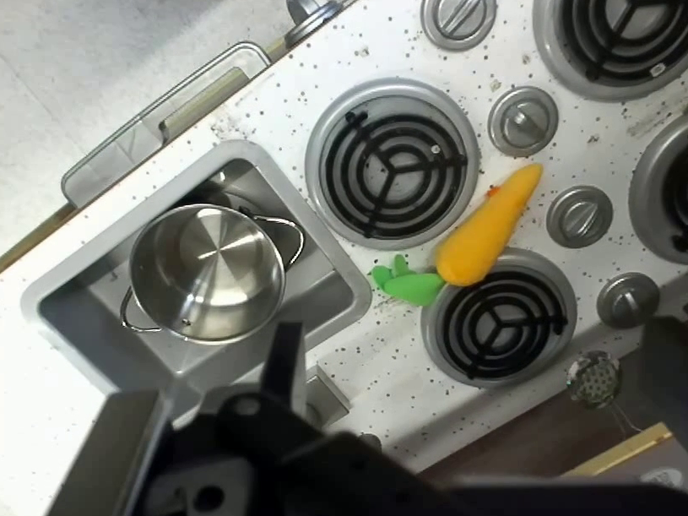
Prompt: Checking: how far is the spot at pixel 307,163 from the carrot plush toy seen at 484,234?
Response: 14.7 cm

Prompt: The pot seen at 209,273 to the spot at pixel 663,472, how far?
Response: 38.9 cm

Prompt: Calculate the distance from the spot at pixel 128,514 to the spot at pixel 661,225.
Response: 48.9 cm

Prompt: Between the spot at pixel 8,385 and the spot at pixel 393,194, what's the distance?
Response: 37.6 cm

Prompt: What's the distance from my viewpoint to the pot seen at 209,273?
Response: 53.8 cm

Prompt: What's the range from the camera to the carrot plush toy seen at 484,234?
Response: 47.6 cm

Prompt: How far from the camera would you say the spot at pixel 663,472 is?
Response: 24.7 cm

Prompt: Between the spot at pixel 307,163 and the spot at pixel 8,385, which is nearer the lens?
Response: the spot at pixel 307,163

